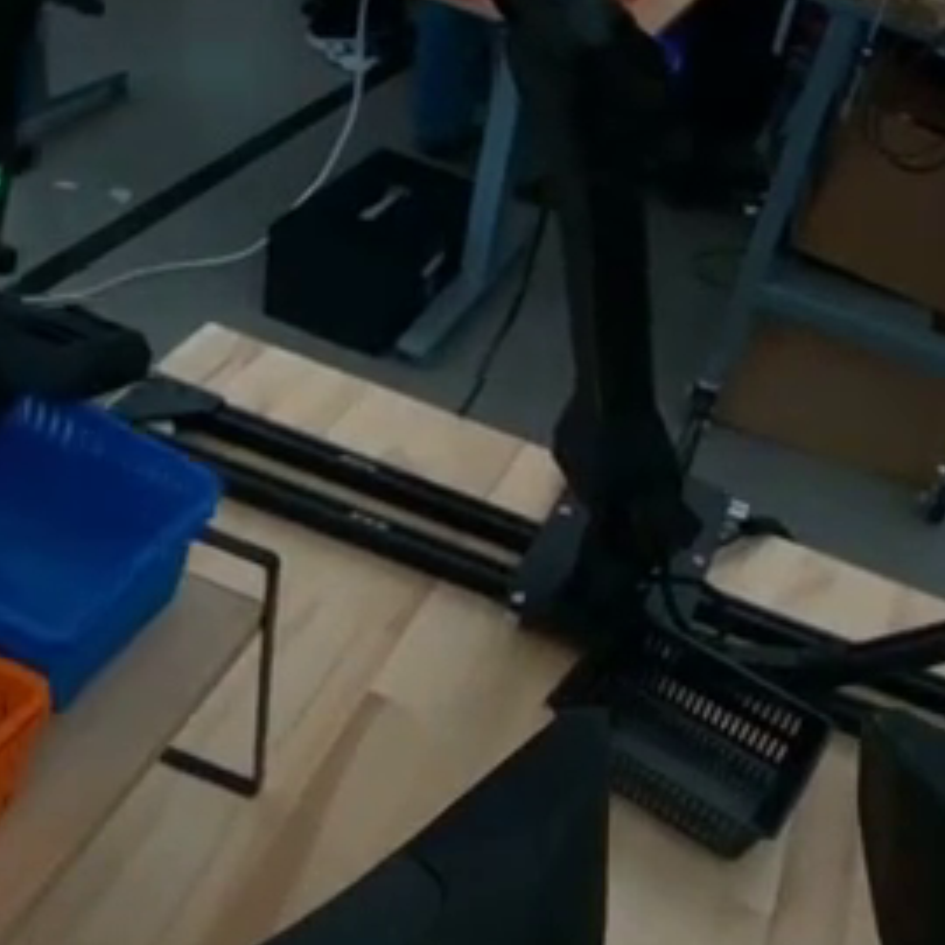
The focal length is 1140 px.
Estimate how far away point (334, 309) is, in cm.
254.2
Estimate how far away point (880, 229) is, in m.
2.30
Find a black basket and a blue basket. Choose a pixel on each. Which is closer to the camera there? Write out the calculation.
Black basket: at (719, 740), depth ≈ 75.2 cm
Blue basket: at (33, 558), depth ≈ 51.2 cm
Compare the depths: 51.2 < 75.2
Closer to the camera: blue basket
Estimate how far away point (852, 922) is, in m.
0.69
